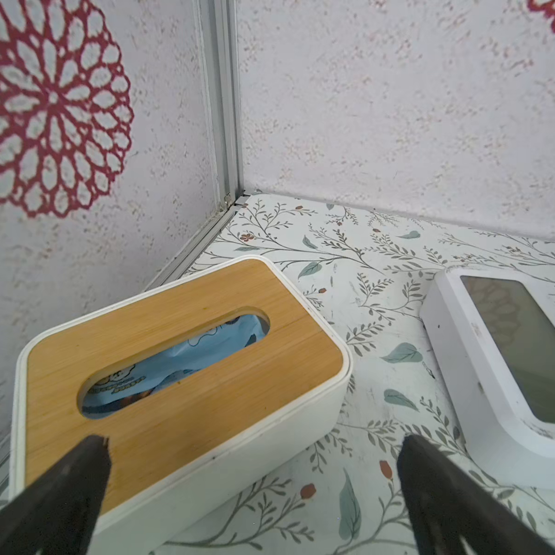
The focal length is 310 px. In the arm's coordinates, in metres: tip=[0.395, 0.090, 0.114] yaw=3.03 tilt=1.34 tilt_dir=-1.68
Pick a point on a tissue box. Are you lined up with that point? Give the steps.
Tissue box: pixel (203, 436)
Spot straight below the gripper: (272, 543)
Gap right in the image ≈ -0.032 m
Gap up in the image ≈ 0.029 m
Image right, in the arm's axes = (cos(yaw), sin(yaw)) = (cos(3.03), sin(3.03)) = (-0.994, 0.111)
Image up, in the arm's axes = (-sin(yaw), cos(yaw)) = (-0.111, -0.994)
Move = gap right × image right + gap up × image up = -0.032 × (-0.994, 0.111) + 0.029 × (-0.111, -0.994) = (0.029, -0.032) m
New position = tip + move = (0.395, 0.090) + (0.029, -0.032) = (0.424, 0.058) m
Length of the move = √(0.029² + (-0.032)²) = 0.043 m
Lined up (within 0.02 m)? 0.043 ≥ 0.02, so no
